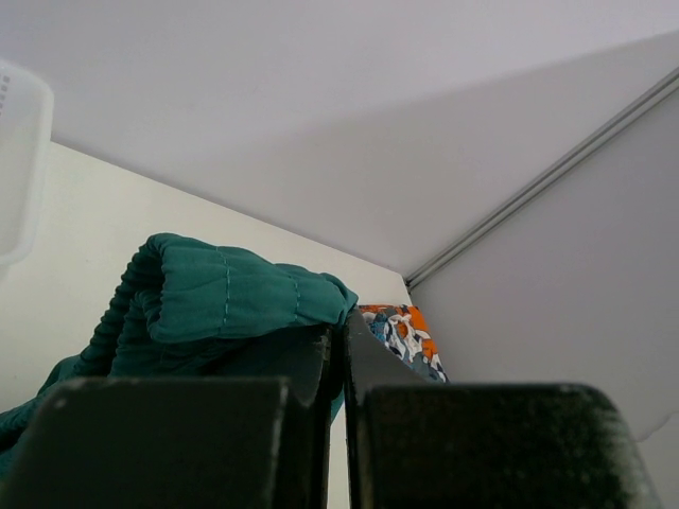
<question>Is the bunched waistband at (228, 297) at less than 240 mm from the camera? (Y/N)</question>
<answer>Y</answer>
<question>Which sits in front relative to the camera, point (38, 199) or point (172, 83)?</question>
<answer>point (38, 199)</answer>
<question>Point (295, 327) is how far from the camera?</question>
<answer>I'd estimate 112 mm.</answer>
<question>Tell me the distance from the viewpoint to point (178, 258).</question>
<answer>Close to 110 mm.</answer>
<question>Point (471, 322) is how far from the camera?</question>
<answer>Roughly 1049 mm from the viewpoint.</answer>
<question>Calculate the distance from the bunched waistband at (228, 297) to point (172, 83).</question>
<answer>That's roughly 662 mm.</answer>
